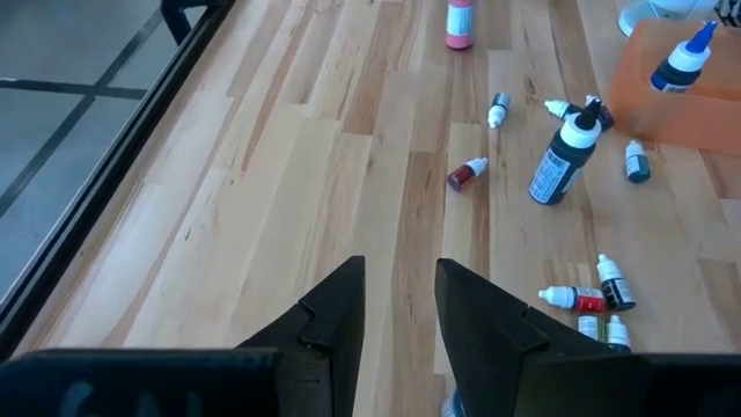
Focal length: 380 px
**Work out how much the end effector should move sideways and vertically to point at the blue bottle located at (683, 64). (Unit: centimeters) Just the number. Count left and down as positive.**
(-27.2, -6.7)

**how far ahead of the gripper tips is the blue bottle located at (683, 64) along its axis
(Unit: centimeters) Just the number.**
26.9

